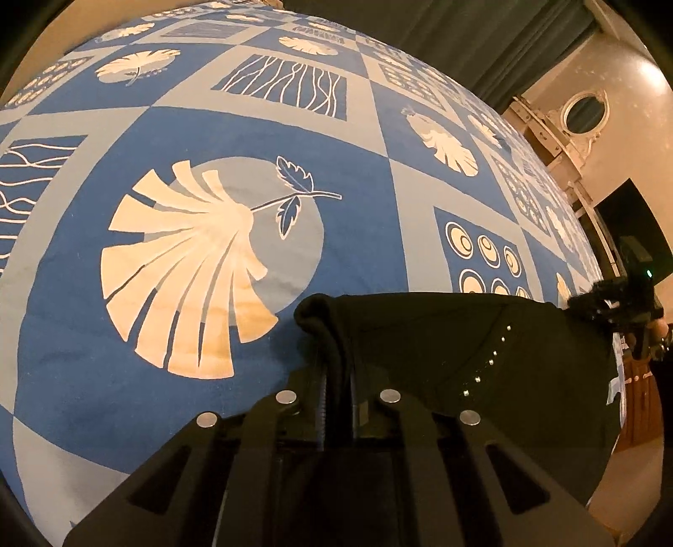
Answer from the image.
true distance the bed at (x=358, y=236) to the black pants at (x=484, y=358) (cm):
11
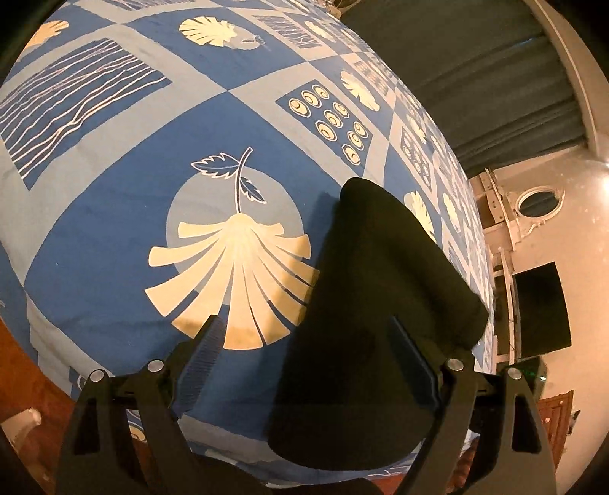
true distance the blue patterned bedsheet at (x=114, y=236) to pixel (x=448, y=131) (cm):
304
